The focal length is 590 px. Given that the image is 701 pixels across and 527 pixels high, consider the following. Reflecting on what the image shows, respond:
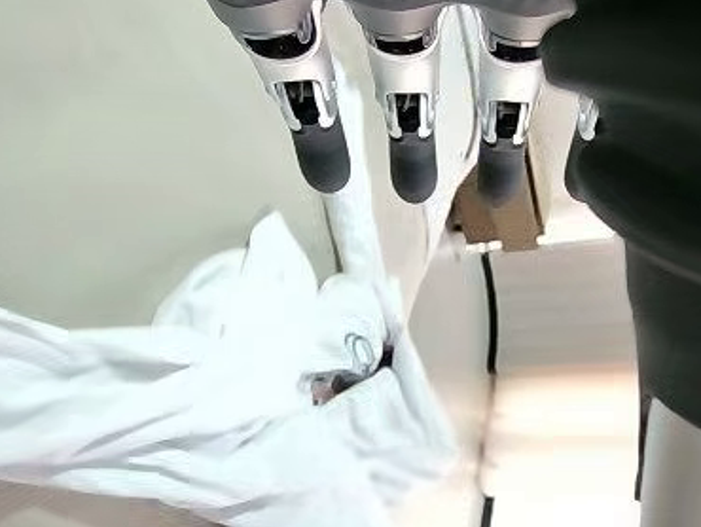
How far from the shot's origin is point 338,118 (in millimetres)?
163

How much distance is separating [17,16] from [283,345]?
0.198 metres

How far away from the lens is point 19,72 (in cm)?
29.5

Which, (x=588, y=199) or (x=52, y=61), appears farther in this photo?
(x=52, y=61)

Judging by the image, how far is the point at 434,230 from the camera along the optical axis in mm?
744

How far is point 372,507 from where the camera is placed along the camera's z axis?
39.9 cm

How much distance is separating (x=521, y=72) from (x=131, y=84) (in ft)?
0.851

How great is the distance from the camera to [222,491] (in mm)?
322

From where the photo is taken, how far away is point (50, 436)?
0.274m

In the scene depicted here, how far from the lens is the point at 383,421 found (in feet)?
1.377

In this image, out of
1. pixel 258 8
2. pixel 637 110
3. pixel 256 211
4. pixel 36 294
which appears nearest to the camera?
pixel 637 110

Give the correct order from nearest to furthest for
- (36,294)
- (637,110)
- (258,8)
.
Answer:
(637,110), (258,8), (36,294)

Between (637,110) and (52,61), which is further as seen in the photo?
(52,61)

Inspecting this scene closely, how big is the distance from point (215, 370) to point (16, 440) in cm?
8.9

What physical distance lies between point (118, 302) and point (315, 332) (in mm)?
124

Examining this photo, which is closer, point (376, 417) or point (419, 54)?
point (419, 54)

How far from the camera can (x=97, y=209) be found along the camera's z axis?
1.050 feet

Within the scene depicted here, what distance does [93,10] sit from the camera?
1.071 feet

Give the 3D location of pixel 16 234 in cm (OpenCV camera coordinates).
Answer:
(-14.3, -1.2, 29.1)

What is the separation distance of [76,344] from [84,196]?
0.241ft

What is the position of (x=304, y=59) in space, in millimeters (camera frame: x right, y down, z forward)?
(-9, -45, 139)

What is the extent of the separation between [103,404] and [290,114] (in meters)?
0.190

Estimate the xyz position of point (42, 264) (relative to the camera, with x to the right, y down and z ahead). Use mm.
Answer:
(-136, 1, 298)
